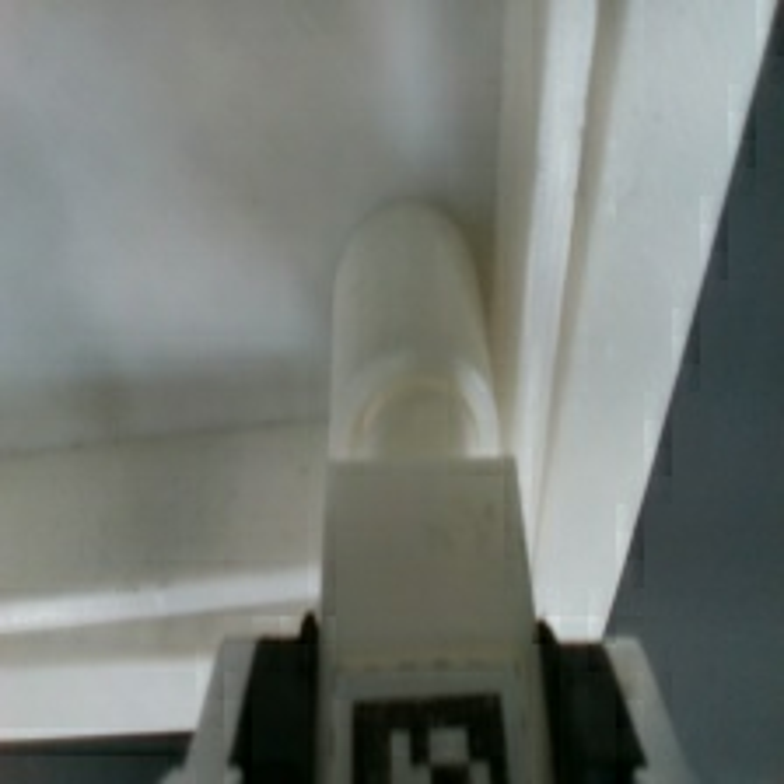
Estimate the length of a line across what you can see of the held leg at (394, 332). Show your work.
Real span ≈ 3.0 cm
Edge pixels: (334, 332), (484, 332)
Span in the image = 484 − 334 = 150 px
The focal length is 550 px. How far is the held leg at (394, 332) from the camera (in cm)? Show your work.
Distance from the camera = focal length × real span ÷ span in the image = 550 × 3.0 ÷ 150 = 11.0 cm
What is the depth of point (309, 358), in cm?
13.2
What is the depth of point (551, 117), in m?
0.083
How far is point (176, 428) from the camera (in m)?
0.139
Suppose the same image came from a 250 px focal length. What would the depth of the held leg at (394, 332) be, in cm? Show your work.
Distance from the camera = focal length × real span ÷ span in the image = 250 × 3.0 ÷ 150 = 5.0 cm
